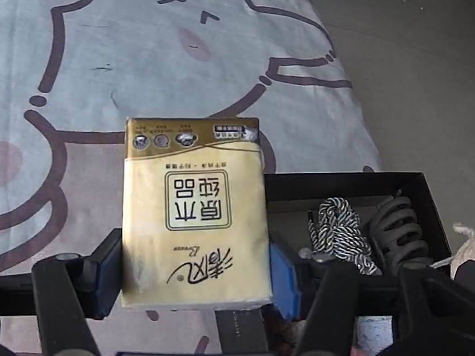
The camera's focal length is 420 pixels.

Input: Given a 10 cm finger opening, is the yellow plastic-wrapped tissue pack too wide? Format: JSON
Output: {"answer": false}
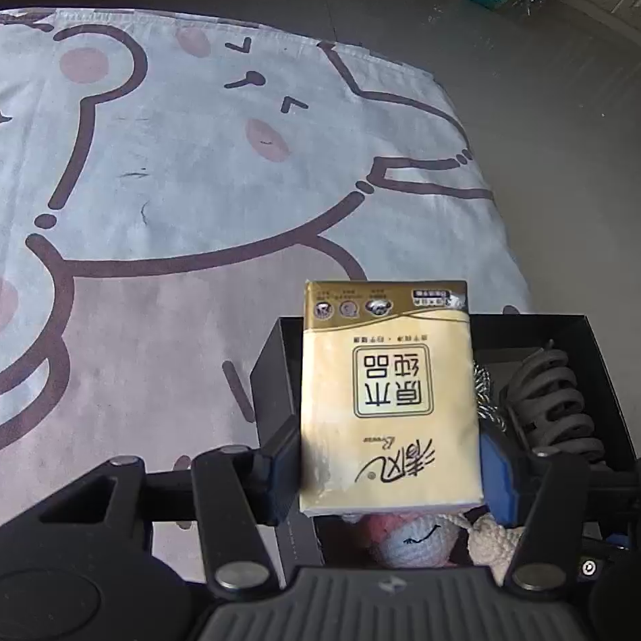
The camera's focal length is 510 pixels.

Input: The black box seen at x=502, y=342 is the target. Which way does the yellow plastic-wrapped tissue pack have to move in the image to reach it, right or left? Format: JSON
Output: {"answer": "right"}
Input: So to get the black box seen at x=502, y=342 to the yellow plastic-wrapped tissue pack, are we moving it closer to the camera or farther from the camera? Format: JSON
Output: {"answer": "closer"}
